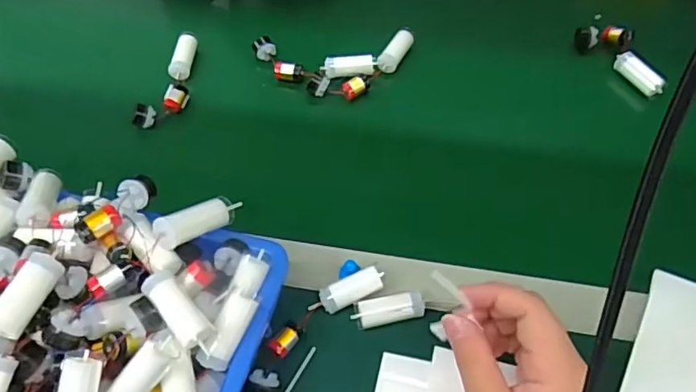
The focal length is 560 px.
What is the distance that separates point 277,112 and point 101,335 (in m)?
0.31

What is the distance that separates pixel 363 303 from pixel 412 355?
0.05 meters

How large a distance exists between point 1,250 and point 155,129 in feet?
0.81

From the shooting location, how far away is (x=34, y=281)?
325mm

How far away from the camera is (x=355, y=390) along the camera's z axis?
400mm

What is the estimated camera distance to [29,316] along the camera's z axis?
1.044ft

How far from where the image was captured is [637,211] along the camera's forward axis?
17.9 cm

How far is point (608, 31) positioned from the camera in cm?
59.3

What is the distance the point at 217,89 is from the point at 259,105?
0.159ft

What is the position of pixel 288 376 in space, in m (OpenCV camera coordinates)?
(-0.043, 0.130, 0.408)

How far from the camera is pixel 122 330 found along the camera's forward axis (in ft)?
1.11

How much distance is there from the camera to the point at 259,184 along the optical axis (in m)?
0.60

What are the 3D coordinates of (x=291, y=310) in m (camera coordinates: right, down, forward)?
(-0.044, 0.088, 0.435)

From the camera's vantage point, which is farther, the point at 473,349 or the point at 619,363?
the point at 619,363

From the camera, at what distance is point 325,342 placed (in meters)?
0.42

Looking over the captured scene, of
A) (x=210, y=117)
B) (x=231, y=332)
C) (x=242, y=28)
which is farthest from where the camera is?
(x=242, y=28)

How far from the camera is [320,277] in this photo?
0.45m

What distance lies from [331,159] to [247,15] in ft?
0.95

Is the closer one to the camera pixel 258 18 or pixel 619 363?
pixel 619 363

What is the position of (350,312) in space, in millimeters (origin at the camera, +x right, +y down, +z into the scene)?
(2, 88, 426)

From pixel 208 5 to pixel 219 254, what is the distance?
0.49 meters

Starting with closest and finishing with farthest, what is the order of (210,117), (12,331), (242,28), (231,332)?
(12,331) → (231,332) → (210,117) → (242,28)

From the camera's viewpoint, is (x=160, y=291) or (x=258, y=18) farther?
(x=258, y=18)
